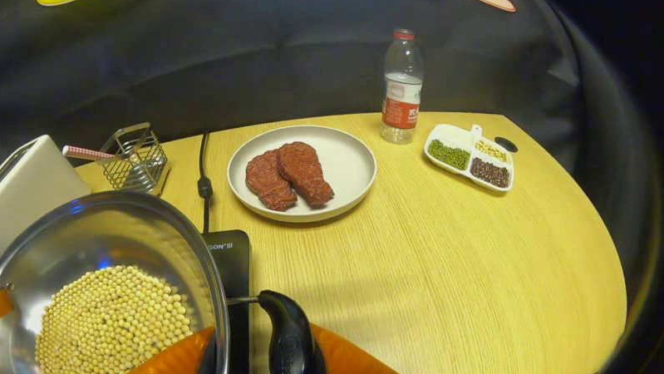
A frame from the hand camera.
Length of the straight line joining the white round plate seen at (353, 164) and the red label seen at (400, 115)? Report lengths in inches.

~5.2 in

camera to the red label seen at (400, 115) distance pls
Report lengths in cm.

~42.7 cm

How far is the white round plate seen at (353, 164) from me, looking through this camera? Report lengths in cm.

~40.2 cm

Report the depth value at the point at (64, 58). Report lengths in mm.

~249 mm

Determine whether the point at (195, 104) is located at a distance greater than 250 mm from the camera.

yes

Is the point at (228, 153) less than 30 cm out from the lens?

no

